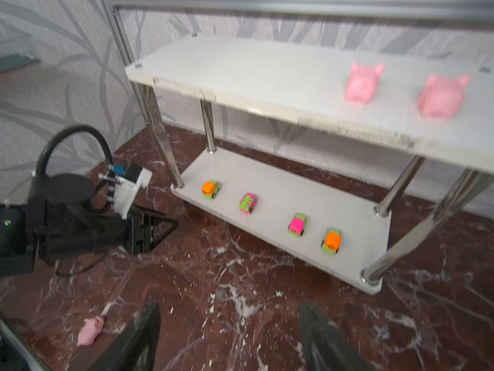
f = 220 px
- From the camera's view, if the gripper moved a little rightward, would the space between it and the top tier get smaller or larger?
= smaller
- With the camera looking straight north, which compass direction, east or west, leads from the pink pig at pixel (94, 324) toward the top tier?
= east
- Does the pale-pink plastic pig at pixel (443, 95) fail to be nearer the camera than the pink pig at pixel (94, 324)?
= no
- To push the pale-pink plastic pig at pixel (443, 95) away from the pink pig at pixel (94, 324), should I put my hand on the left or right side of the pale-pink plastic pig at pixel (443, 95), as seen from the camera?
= left
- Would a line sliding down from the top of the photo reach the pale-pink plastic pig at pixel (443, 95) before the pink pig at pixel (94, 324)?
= yes
